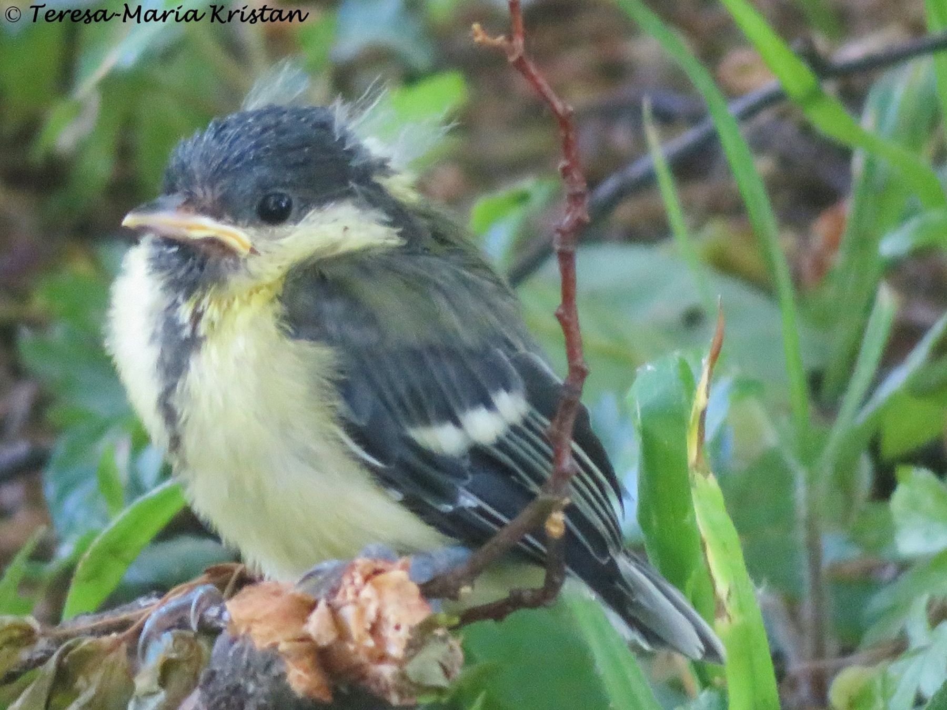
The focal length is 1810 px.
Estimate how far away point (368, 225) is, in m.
0.259
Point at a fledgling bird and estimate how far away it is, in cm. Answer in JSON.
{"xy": [353, 370], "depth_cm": 24.1}
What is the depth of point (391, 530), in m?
0.238
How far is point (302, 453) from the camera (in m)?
0.234
